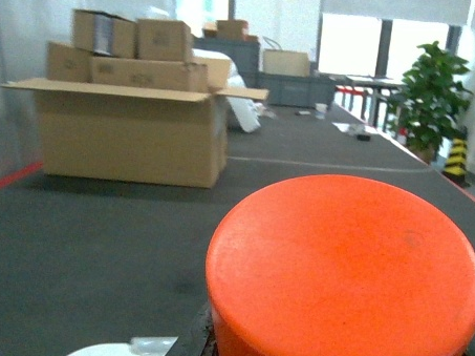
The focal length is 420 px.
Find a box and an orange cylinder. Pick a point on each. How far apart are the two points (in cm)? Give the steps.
Box: pixel (165, 39), depth: about 107.1 cm
Orange cylinder: pixel (346, 285), depth: about 6.4 cm
Offset in the image plane: about 56.8 cm
Depth offset = 107.1 - 6.4 = 100.7 cm
Straight-line distance = sqrt(offset in the image plane^2 + depth offset^2) = sqrt(56.8^2 + 100.7^2) = 115.6 cm
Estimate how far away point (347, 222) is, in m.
0.07
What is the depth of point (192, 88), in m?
1.09
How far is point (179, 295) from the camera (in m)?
0.66
